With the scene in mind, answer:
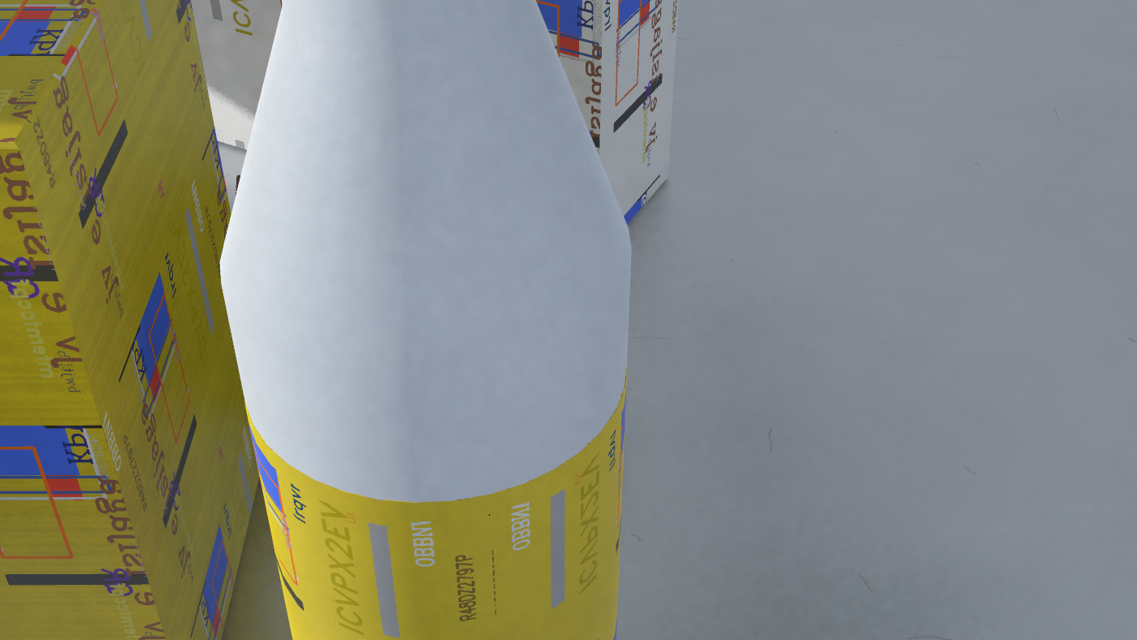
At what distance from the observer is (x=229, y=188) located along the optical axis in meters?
0.456

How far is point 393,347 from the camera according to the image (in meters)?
0.173

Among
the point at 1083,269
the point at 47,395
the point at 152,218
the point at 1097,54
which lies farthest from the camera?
the point at 1097,54

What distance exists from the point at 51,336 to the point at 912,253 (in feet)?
0.946

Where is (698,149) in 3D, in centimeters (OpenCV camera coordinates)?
(4.6, -6.1, 47.7)

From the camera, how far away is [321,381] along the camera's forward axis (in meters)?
0.178

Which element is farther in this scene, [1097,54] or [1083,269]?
[1097,54]

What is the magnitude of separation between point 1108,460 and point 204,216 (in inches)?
9.46

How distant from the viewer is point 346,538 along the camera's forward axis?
19.7 cm

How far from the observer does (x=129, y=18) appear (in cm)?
24.4

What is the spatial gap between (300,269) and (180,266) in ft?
0.373

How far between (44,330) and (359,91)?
85 millimetres

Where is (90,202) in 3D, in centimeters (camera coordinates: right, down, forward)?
(-8.0, -2.0, 22.4)

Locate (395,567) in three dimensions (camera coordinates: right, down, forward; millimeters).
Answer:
(-26, 36, 198)

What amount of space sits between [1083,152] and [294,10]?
38.1 centimetres

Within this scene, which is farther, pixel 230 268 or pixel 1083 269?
pixel 1083 269

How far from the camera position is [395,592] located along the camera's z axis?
0.661 ft

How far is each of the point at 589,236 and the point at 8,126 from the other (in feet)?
0.290

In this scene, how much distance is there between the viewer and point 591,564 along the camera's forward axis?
0.710 ft

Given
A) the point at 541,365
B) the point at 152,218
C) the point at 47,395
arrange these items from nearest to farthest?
the point at 541,365 < the point at 47,395 < the point at 152,218

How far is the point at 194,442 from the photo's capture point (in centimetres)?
28.7

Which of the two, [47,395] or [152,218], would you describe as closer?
[47,395]

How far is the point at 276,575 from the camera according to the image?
1.069ft
